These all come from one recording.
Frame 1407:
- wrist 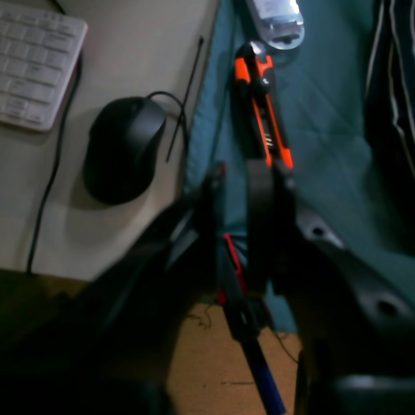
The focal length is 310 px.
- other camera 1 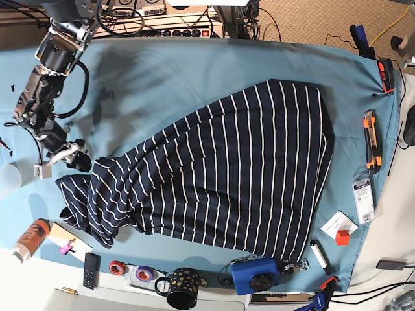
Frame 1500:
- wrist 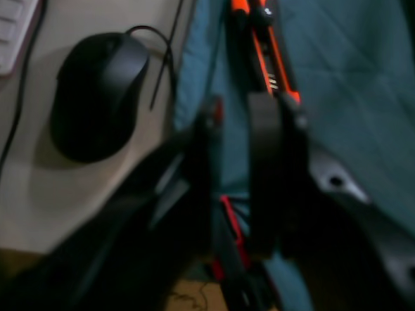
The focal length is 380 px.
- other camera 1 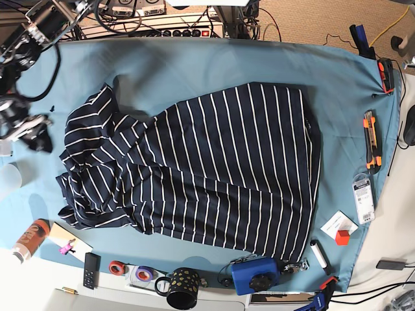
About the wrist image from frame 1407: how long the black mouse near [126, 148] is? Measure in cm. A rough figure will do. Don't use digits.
ten centimetres

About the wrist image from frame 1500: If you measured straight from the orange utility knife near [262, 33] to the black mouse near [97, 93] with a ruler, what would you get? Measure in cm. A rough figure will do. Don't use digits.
fourteen centimetres

